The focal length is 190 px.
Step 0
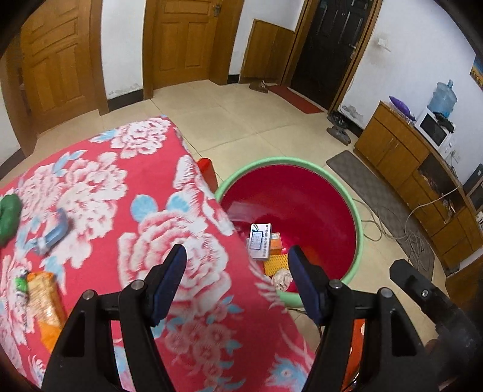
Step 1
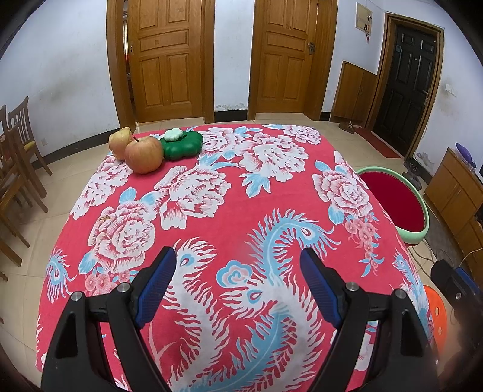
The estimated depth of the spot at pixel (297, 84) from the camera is 1.910 m.
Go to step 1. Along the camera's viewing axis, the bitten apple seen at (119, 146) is 0.299 m out.
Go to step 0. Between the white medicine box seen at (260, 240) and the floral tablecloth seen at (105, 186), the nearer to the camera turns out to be the floral tablecloth.
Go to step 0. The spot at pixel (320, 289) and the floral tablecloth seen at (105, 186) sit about 0.255 m from each other.
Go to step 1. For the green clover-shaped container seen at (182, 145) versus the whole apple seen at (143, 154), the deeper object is the green clover-shaped container.
